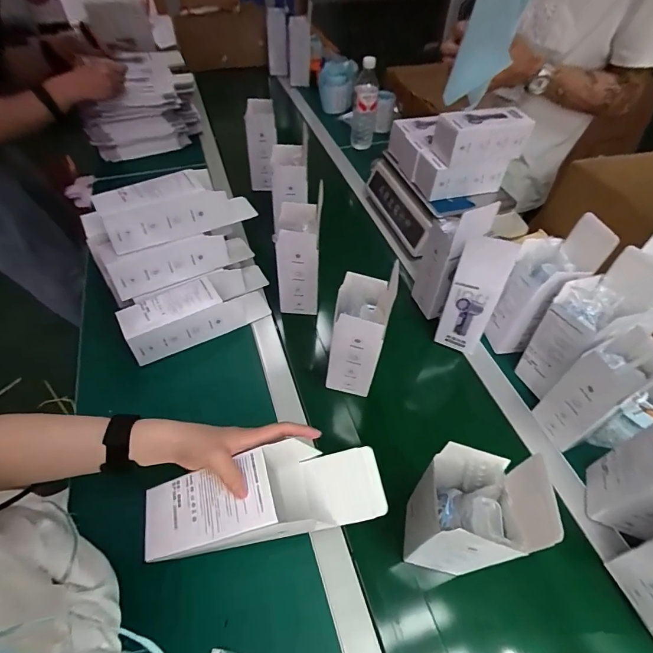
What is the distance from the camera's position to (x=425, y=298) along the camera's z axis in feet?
2.36

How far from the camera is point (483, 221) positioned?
55.4 centimetres

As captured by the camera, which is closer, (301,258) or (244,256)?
(301,258)

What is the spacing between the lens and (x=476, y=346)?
26.18 inches

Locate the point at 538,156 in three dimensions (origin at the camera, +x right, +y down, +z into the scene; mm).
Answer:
(485, -390, 871)

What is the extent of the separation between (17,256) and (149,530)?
1.02 meters

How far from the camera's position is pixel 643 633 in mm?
476

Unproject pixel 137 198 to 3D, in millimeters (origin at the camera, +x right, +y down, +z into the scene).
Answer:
(-292, -199, 587)

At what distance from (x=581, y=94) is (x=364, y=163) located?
0.60 m

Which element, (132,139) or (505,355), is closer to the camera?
(505,355)

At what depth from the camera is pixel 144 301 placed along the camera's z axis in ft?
2.10

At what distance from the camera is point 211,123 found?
1.17m

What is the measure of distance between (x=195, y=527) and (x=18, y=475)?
0.18m

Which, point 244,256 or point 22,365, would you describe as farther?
point 22,365

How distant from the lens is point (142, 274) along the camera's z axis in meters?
0.63

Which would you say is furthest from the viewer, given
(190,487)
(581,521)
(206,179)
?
(206,179)

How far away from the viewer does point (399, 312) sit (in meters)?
0.80

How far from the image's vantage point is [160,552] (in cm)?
38.9

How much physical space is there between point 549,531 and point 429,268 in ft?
1.58

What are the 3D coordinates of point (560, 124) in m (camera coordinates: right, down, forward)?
(0.509, -0.440, 0.826)

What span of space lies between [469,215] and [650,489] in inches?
15.51

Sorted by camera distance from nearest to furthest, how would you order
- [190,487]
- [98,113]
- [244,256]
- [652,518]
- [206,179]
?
1. [190,487]
2. [652,518]
3. [206,179]
4. [244,256]
5. [98,113]

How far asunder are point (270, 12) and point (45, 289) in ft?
4.30
